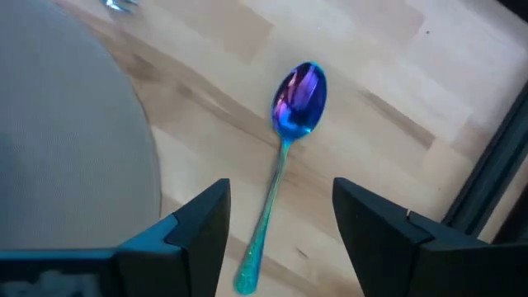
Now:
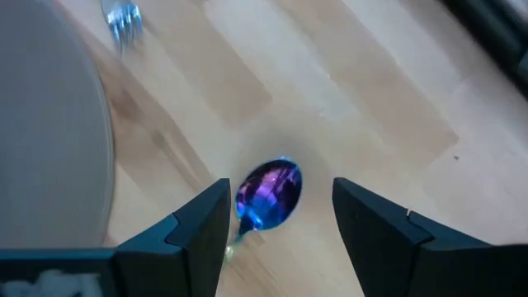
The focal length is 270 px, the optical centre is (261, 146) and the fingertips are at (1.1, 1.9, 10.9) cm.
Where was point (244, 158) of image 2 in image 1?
[265, 82]
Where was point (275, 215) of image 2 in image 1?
[309, 120]
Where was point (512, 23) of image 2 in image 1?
out of view
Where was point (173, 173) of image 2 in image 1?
[207, 116]
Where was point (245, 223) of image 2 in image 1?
[284, 137]
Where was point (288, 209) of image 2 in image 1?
[319, 111]
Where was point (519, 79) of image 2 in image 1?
out of view
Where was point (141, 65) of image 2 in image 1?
[146, 29]
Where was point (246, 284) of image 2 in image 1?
[301, 189]
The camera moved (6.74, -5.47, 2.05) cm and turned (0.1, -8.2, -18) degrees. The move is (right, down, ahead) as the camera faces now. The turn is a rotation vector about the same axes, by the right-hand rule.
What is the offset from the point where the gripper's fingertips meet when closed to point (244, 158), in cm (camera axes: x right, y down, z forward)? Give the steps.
Same point in image 1: (265, 82)
Lens distortion: small
Without the rotation = (265, 82) rotated by (-0.1, 8.2, 18) degrees = (323, 92)
Shift in x = 323 − 244 = 79 px
Pixels from centre = 323 − 261 = 62 px
Depth = (focal length × move right − pixels from centre × move ahead) / shift = (270 × 6.74 − 62 × 2.05) / 79 = (1819.8 − 127.1) / 79 = 1692.7 / 79 = 21.4 cm
Right of the camera = (x − centre x) × depth / focal length = (244 − 261) × 21.4 / 270 = -1.3 cm
Down from the camera = (y − centre y) × depth / focal length = (158 − 146) × 21.4 / 270 = 1.0 cm
From the fingertips = (right, down, depth) − fingertips = (-1.3, 1.0, 21.4) − (1.1, 1.9, 10.9) = (-2.4, -0.9, 10.5) cm
Would the fingertips close on that exact spot? no
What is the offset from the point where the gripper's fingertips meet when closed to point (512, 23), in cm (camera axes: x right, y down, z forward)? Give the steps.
Same point in image 1: out of view, so can't triangulate
Depth by eye ≈ 17.9 cm
Right of the camera ≈ 16.9 cm
Down from the camera ≈ -8.2 cm
From the fingertips = (right, down, depth) − fingertips = (16.9, -8.2, 17.9) − (1.1, 1.9, 10.9) = (15.8, -10.1, 7.0) cm
Would the fingertips close on that exact spot? no
